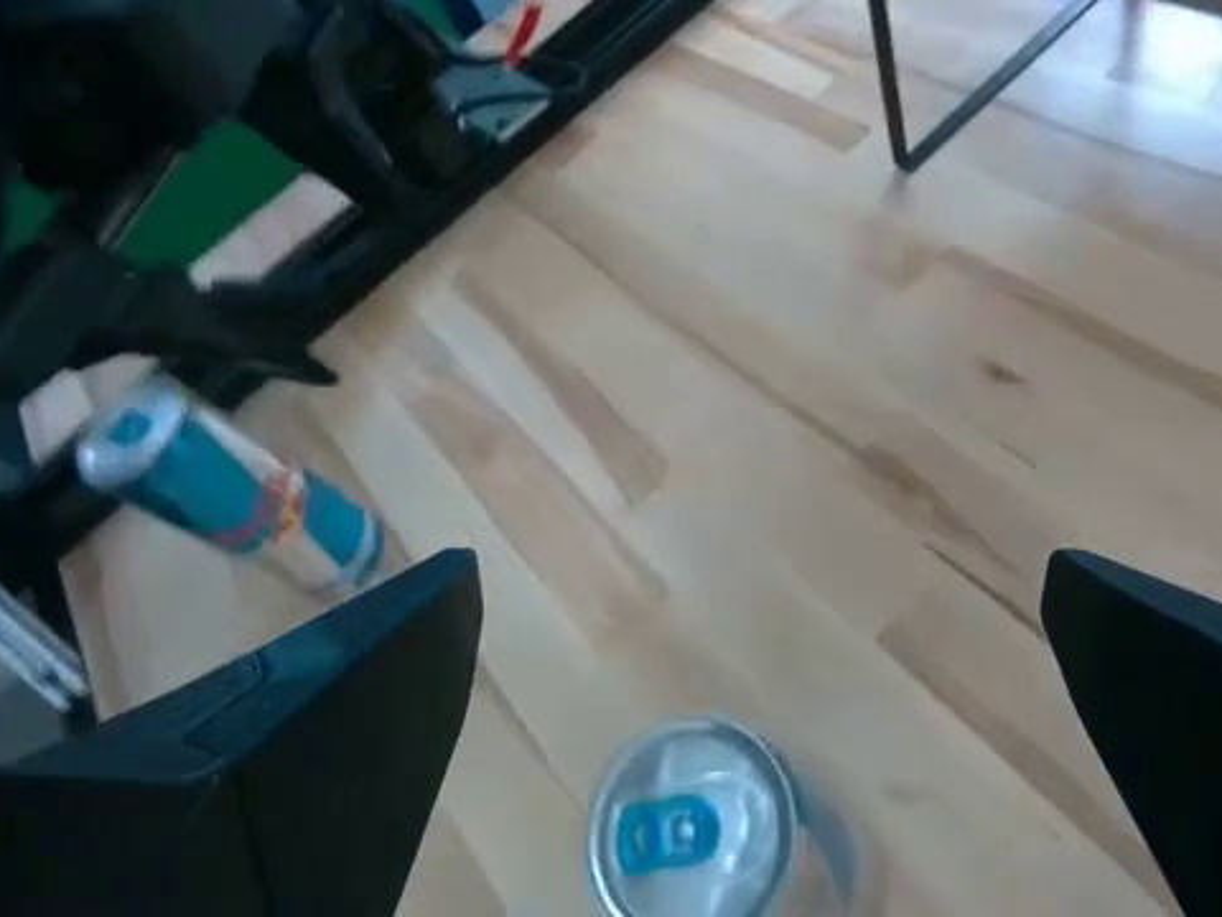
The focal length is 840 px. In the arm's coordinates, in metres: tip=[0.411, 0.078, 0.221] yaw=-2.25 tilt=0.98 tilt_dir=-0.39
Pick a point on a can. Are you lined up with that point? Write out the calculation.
Can: pixel (164, 454)
Where the gripper would land if lowered straight down: (991, 830)
Error right in the picture ≈ -0.280 m
Error up in the picture ≈ 0.133 m
Picture right, in the arm's axes = (cos(yaw), sin(yaw)) = (cos(-2.25), sin(-2.25)) = (-0.628, -0.778)
Picture up, in the arm's axes = (-sin(yaw), cos(yaw)) = (0.778, -0.628)
Move = error right × picture right + error up × picture up = -0.280 × (-0.628, -0.778) + 0.133 × (0.778, -0.628) = (0.279, 0.134) m
Target = tip + move = (0.411, 0.078) + (0.279, 0.134) = (0.690, 0.212) m
Distance to move = √(0.279² + 0.134²) = 0.310 m
Lined up (within 0.02 m)? 0.310 ≥ 0.02, so no
